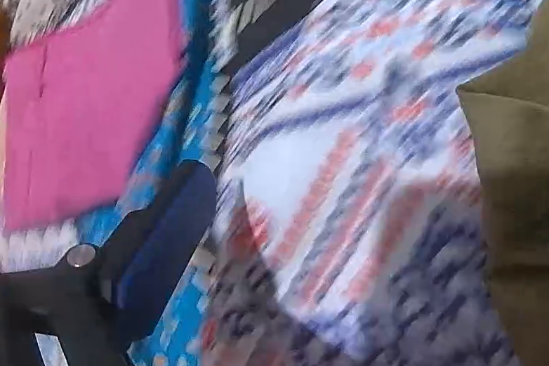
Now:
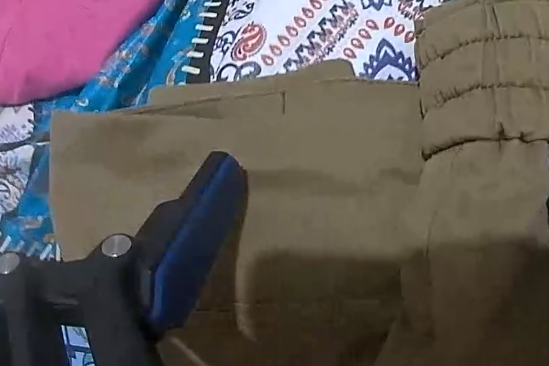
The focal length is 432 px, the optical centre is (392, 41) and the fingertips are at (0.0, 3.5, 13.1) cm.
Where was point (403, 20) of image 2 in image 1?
[462, 172]
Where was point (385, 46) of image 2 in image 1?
[443, 224]
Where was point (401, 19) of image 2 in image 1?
[460, 171]
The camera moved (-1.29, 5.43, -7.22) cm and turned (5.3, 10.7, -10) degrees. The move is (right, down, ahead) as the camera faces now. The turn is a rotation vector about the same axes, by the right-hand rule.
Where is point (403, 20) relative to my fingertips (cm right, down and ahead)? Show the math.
Match in image 1: (462, 172)
Lens distortion: small
Corrected for the turn = (462, 172) rotated by (-5.3, -10.7, 10) degrees = (354, 219)
Disparity in y = 219 − 20 = 199 px
Pixels from centre = 219 − 41 = 178 px
Depth = (focal length × move down − pixels from centre × move ahead) / disparity = (432 × 5.43 − 178 × (-7.22)) / 199 = (2345.76 − (-1285.16)) / 199 = 3630.92 / 199 = 18.2 cm
Right of the camera = (x − centre x) × depth / focal length = (403 − 392) × 18.2 / 432 = 0.5 cm
Down from the camera = (y − centre y) × depth / focal length = (20 − 41) × 18.2 / 432 = -0.9 cm
Offset = (right, down, depth) − fingertips = (0.5, -0.9, 18.2) − (0.0, 3.5, 13.1) = (0.5, -4.4, 5.1) cm
Between the fingers? no
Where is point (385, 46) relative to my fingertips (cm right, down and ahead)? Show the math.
Match in image 1: (443, 224)
Lens distortion: large, but it has little effect on this depth
Corrected for the turn = (443, 224) rotated by (-5.3, -10.7, 10) degrees = (325, 273)
Disparity in y = 273 − 46 = 227 px
Pixels from centre = 273 − 41 = 232 px
Depth = (focal length × move down − pixels from centre × move ahead) / disparity = (432 × 5.43 − 232 × (-7.22)) / 227 = (2345.76 − (-1675.04)) / 227 = 4020.8 / 227 = 17.7 cm
Right of the camera = (x − centre x) × depth / focal length = (385 − 392) × 17.7 / 432 = -0.3 cm
Down from the camera = (y − centre y) × depth / focal length = (46 − 41) × 17.7 / 432 = 0.2 cm
Offset = (right, down, depth) − fingertips = (-0.3, 0.2, 17.7) − (0.0, 3.5, 13.1) = (-0.3, -3.3, 4.6) cm
Between the fingers? no
